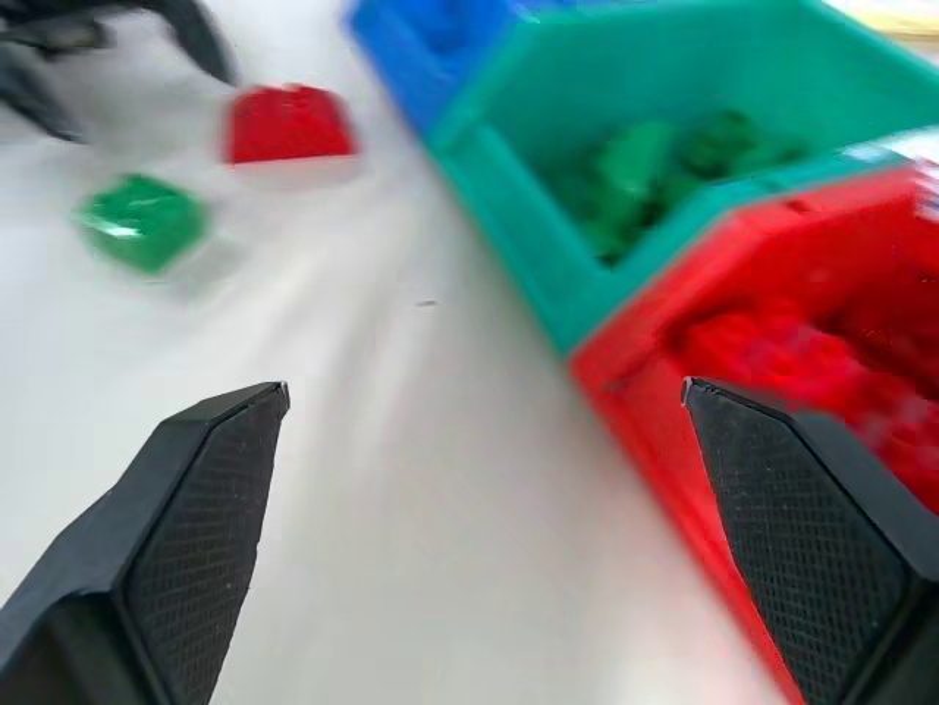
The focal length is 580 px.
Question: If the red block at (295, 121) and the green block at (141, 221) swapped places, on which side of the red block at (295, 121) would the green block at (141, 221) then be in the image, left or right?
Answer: right

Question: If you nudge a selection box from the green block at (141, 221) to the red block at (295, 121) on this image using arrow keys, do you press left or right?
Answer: right

